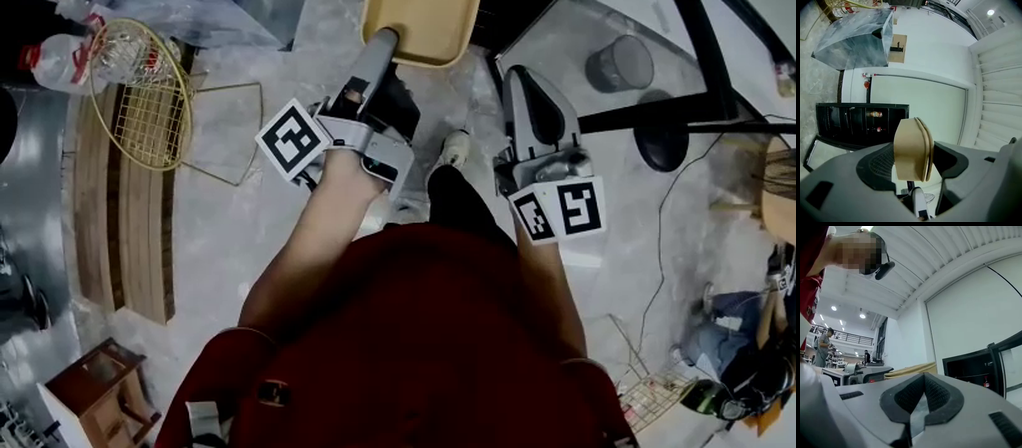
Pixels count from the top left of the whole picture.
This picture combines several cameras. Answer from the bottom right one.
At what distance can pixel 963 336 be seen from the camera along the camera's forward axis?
90.2cm

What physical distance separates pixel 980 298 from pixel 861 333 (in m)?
9.01

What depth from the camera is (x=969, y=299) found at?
34.75 inches

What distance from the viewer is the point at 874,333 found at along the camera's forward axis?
7688 millimetres

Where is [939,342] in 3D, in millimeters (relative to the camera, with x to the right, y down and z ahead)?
(550, 106, 1240)

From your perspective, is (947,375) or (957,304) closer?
(947,375)

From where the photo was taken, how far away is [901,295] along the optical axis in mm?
2049

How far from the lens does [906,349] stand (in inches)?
67.90

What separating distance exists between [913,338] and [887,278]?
69.21 inches

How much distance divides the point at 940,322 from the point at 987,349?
1132mm

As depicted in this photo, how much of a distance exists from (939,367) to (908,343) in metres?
0.90

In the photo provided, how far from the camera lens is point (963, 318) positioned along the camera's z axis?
3.055 feet

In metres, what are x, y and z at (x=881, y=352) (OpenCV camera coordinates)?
(-1.999, 1.034, 4.578)

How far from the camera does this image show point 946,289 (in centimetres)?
133.4

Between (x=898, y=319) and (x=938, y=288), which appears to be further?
(x=898, y=319)

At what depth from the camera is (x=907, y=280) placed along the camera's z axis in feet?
5.26

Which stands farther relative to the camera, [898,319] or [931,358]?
[898,319]
